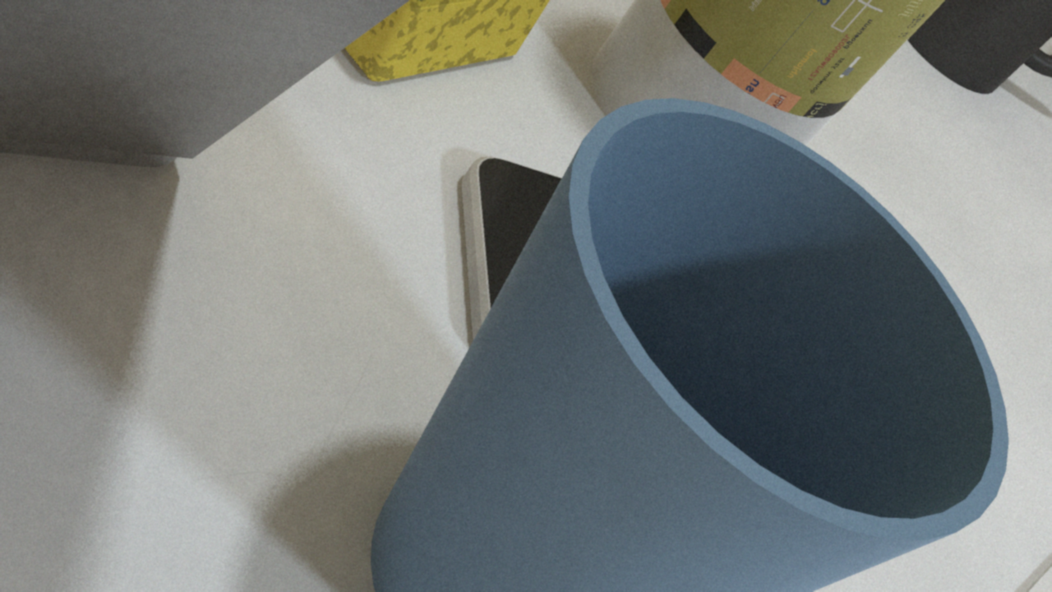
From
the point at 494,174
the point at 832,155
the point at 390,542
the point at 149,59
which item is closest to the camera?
the point at 149,59

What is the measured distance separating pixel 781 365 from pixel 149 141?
5.49 inches

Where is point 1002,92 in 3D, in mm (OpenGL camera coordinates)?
(242, 104, -543)

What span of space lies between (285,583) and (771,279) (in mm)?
108

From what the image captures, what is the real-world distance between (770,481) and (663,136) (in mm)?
67

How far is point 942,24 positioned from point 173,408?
1.404 feet

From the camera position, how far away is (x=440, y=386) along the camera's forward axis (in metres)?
0.249

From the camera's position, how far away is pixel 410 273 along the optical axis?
0.266m

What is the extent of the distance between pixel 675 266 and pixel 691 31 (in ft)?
0.469

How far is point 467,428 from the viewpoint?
170mm

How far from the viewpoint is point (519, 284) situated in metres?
0.158

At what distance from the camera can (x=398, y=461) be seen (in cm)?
23.1

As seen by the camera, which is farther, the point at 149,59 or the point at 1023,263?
the point at 1023,263

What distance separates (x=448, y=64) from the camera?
320mm

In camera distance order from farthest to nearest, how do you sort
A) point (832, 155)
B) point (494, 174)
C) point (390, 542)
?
point (832, 155)
point (494, 174)
point (390, 542)

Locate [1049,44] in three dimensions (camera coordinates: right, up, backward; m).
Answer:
(0.309, 0.148, -0.629)

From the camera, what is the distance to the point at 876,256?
186 millimetres

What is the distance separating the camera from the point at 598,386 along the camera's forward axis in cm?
13.7

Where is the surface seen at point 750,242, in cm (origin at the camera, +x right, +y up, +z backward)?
(4.1, 1.0, -19.5)

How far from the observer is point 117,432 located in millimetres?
204

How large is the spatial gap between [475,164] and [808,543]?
0.178 metres

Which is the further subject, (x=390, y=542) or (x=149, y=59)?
(x=390, y=542)

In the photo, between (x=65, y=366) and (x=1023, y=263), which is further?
(x=1023, y=263)
